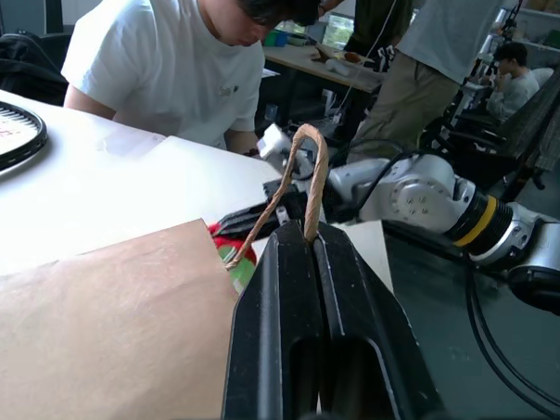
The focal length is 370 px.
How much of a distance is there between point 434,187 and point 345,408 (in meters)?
0.280

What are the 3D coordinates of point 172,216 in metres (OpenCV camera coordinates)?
(-0.122, 0.008, 0.411)

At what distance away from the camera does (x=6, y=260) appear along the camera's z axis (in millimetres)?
276

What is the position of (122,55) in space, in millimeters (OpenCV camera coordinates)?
(-278, -274, 631)

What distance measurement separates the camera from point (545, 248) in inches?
12.58

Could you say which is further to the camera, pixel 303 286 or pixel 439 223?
pixel 439 223

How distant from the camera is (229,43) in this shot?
73.4 centimetres

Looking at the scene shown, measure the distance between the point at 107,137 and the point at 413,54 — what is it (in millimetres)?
1083

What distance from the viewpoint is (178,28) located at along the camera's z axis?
678mm

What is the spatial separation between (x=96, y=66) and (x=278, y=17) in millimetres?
320

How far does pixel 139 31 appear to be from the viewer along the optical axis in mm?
636

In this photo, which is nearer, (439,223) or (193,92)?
(439,223)

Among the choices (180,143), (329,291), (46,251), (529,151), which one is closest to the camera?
(329,291)

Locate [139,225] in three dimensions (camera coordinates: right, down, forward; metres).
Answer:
(-0.150, 0.017, 0.382)

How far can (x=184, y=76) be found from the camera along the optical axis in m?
0.729

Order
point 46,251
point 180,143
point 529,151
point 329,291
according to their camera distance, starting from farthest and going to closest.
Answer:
point 529,151 → point 180,143 → point 46,251 → point 329,291

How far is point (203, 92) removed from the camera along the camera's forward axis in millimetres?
793

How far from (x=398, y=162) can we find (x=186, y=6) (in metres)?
0.563

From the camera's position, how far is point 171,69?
2.289 feet

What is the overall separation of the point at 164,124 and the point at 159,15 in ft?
0.655

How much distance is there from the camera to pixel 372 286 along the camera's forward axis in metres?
0.068

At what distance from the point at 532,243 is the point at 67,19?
1.189 meters

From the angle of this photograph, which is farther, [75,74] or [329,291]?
[75,74]
